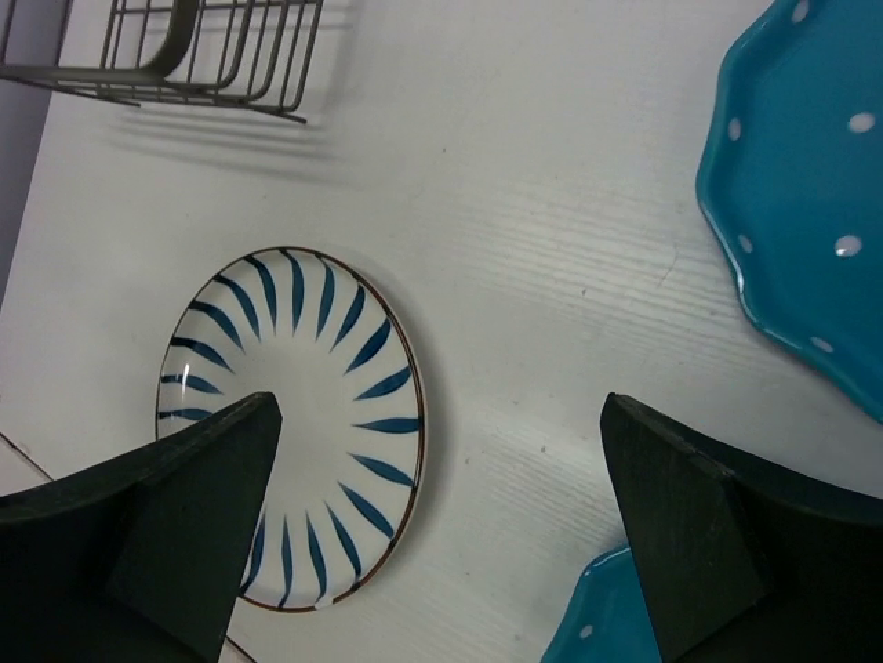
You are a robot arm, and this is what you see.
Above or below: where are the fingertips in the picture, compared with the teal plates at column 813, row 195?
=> below
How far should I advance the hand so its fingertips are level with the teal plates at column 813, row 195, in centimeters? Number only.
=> 8.6
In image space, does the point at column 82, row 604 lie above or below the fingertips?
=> below
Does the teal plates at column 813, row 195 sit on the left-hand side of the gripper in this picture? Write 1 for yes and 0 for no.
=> 0
